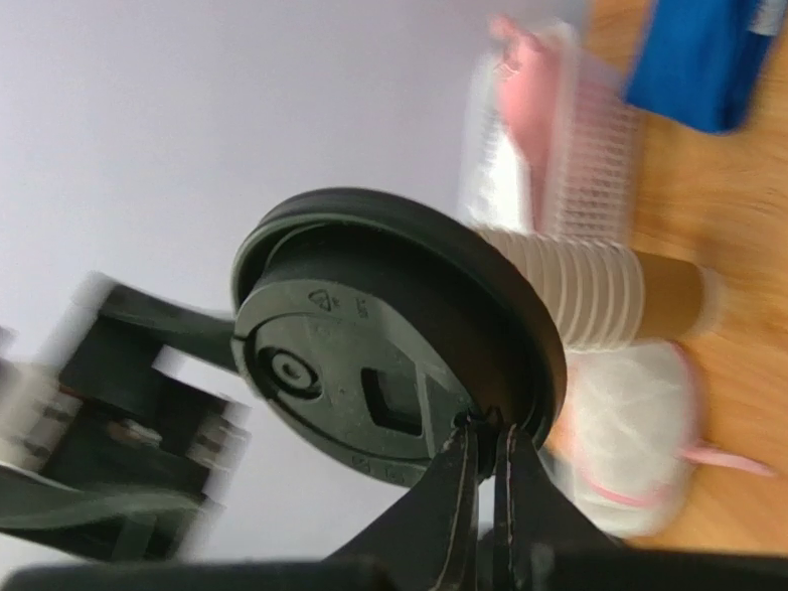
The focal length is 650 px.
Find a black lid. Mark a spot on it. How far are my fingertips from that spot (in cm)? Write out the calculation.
Where the fingertips would meet: at (482, 434), depth ≈ 14.9 cm
Black lid: at (397, 340), depth ≈ 13.7 cm
Forward = object depth - fingertip depth = 13.7 - 14.9 = -1.2 cm
Right of the fingertips ≈ -1.8 cm
Down from the fingertips ≈ -2.1 cm
Total distance = √(forward² + right² + down²) = √((-1.2)² + (-1.8)² + (-2.1)²) = 3.0 cm
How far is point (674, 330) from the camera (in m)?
0.531
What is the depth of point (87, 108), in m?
0.682
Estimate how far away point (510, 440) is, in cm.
12.7
